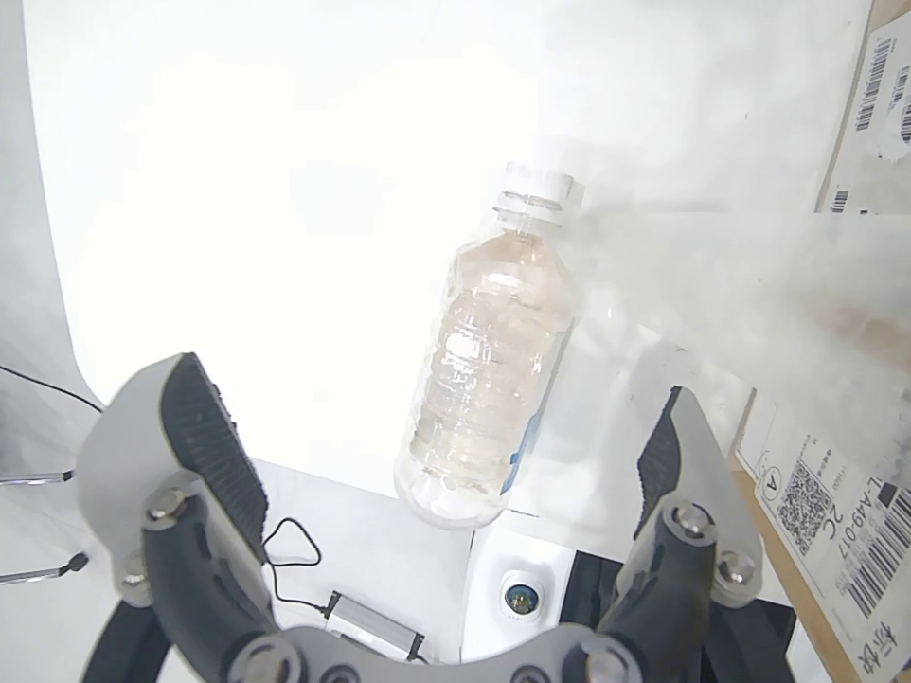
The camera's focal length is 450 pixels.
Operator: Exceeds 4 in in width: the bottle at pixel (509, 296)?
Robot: No
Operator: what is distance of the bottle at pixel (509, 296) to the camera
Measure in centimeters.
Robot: 19.5
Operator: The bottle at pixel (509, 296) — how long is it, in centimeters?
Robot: 17.6
